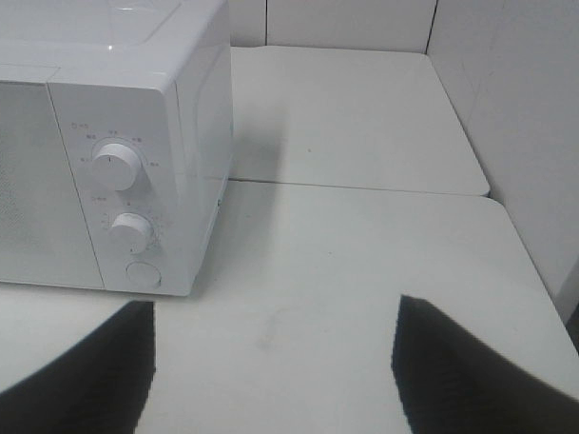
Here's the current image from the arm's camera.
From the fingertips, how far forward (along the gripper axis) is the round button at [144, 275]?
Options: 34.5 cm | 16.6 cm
34.5 cm
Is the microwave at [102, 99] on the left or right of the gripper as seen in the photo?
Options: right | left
left
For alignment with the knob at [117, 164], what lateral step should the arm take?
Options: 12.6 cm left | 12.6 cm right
12.6 cm left
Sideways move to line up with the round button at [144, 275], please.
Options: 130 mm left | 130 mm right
130 mm left
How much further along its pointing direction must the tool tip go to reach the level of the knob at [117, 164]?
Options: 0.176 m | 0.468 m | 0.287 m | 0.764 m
0.287 m
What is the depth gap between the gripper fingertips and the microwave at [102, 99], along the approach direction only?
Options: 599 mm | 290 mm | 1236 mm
290 mm
